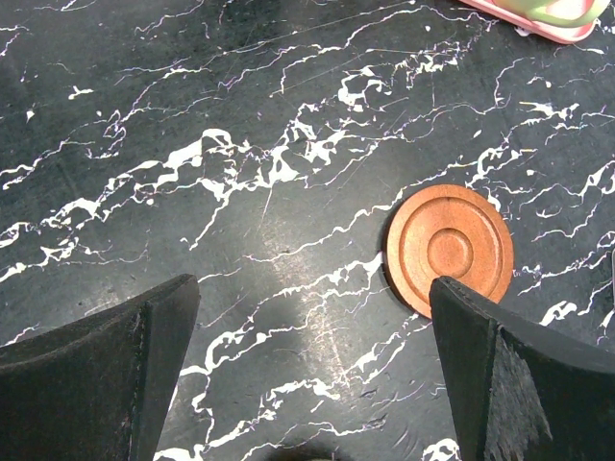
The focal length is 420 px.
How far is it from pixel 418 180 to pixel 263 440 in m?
0.227

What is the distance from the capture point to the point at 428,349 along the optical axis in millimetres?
316

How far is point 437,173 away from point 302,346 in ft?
0.577

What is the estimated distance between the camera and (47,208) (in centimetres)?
28.6

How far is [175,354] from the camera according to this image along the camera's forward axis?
131 millimetres

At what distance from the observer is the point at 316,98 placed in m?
0.330

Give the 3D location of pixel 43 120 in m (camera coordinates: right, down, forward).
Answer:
(-0.179, -0.075, 0.294)

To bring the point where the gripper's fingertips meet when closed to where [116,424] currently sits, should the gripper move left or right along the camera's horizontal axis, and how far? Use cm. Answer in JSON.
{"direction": "left", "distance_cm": 4.5}

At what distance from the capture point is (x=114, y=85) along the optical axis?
1.003 feet

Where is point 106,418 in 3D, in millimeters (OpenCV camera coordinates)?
(-43, 41, 92)

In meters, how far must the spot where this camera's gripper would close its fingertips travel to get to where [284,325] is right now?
0.160

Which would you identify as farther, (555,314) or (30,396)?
(555,314)

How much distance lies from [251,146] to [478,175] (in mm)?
189

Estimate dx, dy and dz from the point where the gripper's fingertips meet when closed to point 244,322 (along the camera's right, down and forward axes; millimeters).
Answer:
(-45, 45, 147)

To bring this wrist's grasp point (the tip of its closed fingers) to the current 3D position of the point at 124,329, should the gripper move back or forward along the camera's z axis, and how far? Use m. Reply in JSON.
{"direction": "back", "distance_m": 0.050}

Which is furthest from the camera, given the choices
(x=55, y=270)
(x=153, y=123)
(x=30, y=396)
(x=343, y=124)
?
(x=343, y=124)

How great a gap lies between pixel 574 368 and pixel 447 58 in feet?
1.149

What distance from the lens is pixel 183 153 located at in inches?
12.06

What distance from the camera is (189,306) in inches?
5.73

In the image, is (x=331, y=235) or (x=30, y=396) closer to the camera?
(x=30, y=396)

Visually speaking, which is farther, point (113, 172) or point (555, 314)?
point (555, 314)

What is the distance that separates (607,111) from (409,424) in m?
0.342

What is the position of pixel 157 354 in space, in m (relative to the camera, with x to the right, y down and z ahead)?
(-0.041, 0.034, 0.117)

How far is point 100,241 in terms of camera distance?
0.947ft

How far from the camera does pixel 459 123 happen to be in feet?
1.146

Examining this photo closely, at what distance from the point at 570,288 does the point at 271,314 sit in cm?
25.7

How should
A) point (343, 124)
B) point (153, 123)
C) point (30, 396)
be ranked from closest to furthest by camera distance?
point (30, 396), point (153, 123), point (343, 124)
